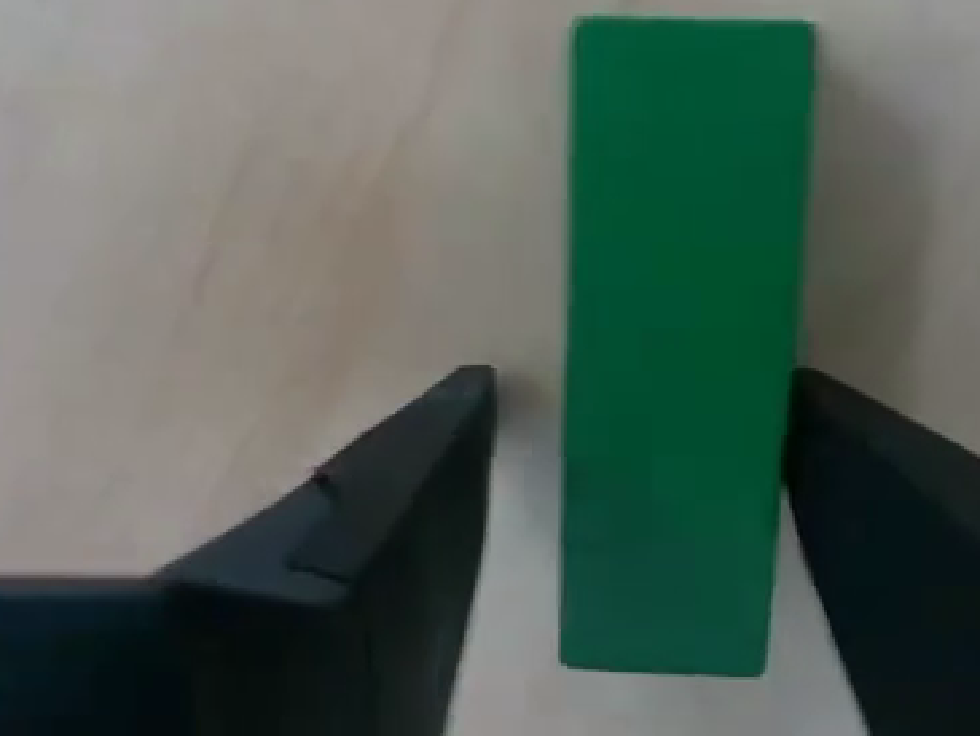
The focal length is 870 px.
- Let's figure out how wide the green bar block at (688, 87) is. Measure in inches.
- 0.9in.
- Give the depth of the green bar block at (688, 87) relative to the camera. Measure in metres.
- 0.083m.
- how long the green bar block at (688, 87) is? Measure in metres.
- 0.070m.
